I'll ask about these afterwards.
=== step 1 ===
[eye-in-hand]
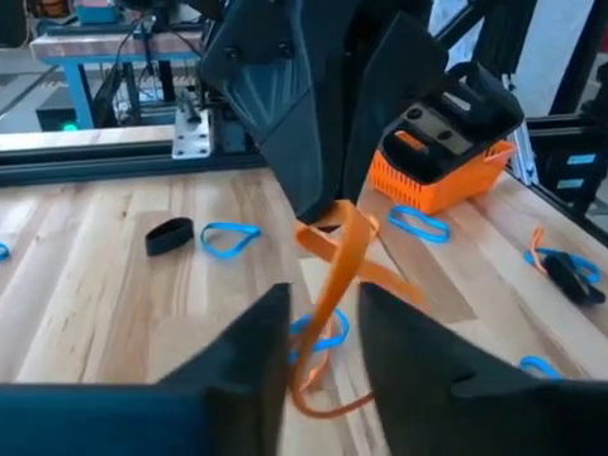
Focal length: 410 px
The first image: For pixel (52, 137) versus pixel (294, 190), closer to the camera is pixel (294, 190).
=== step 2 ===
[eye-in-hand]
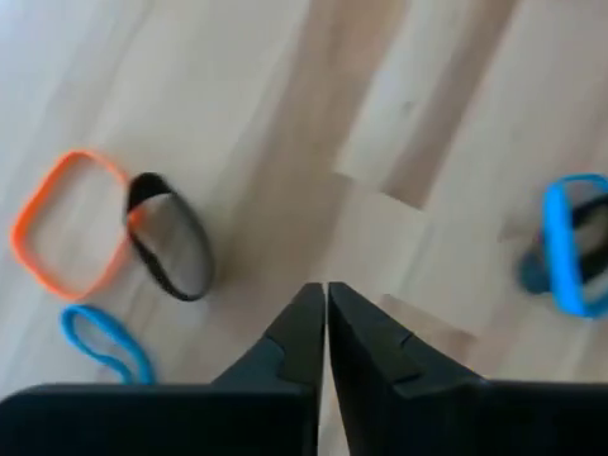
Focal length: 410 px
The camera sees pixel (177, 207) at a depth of 18.2 cm.
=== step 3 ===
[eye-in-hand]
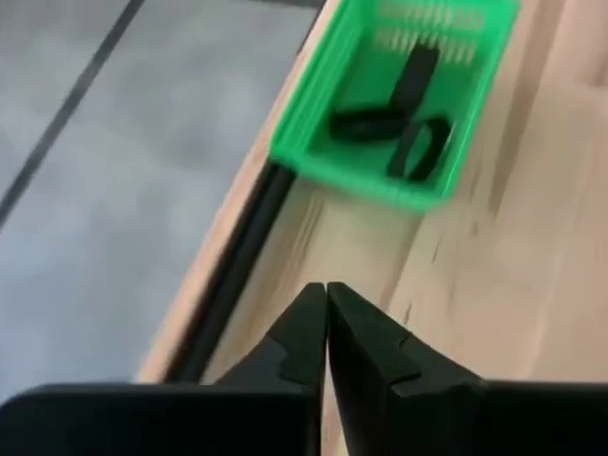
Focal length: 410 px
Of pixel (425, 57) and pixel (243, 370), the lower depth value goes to pixel (243, 370).
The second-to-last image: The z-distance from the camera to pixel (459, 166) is 18.3 cm.
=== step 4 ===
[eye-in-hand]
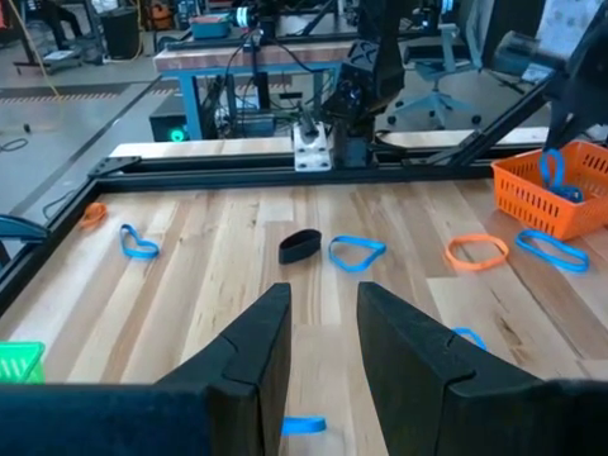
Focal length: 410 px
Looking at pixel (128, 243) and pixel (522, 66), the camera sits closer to pixel (522, 66).
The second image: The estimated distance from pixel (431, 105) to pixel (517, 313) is 9.8 cm.
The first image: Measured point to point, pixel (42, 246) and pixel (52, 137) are 29.6 cm apart.
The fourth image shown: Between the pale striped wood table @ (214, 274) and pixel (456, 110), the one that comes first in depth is the pale striped wood table @ (214, 274).
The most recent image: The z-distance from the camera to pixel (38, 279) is 42.1 cm.
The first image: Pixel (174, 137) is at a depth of 57.7 cm.
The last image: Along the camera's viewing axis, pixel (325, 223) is 49.3 cm out.
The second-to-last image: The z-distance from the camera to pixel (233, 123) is 137.7 cm.
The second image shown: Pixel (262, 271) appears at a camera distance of 18.1 cm.
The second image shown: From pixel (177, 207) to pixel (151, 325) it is 5.4 cm.
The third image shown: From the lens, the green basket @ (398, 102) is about 29.5 cm away.
